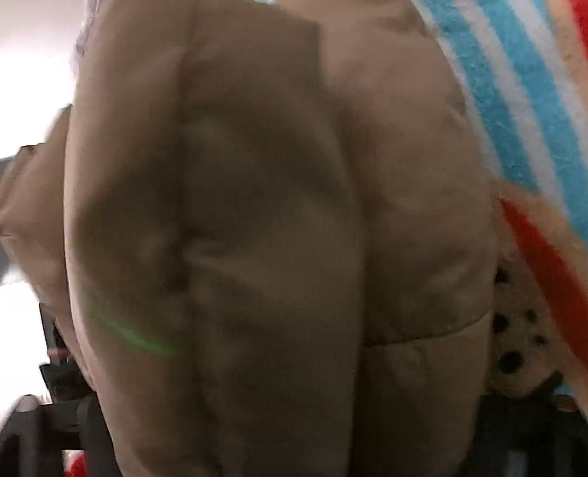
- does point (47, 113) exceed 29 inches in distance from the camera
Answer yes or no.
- Yes
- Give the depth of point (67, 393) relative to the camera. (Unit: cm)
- Around 22.1 centimetres.
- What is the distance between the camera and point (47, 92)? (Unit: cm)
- I'd say 157.9 centimetres.
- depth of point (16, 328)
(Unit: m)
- Its depth is about 1.316 metres.
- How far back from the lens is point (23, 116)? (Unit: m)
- Somewhere near 1.474 metres.
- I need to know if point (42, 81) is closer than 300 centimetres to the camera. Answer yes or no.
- Yes
